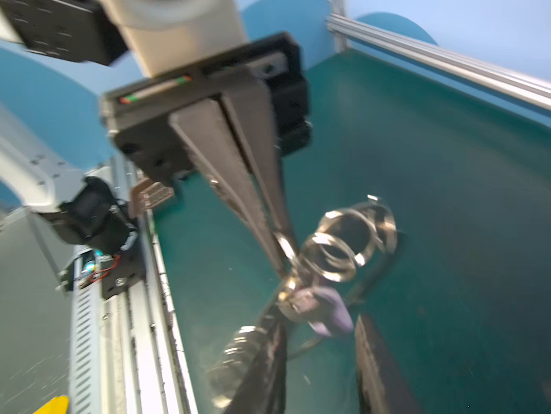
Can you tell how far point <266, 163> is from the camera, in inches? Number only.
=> 4.8
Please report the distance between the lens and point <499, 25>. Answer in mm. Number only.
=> 418
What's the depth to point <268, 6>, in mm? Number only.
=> 705
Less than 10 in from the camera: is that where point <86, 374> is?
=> No.
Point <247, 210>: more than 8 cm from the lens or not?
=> Yes.
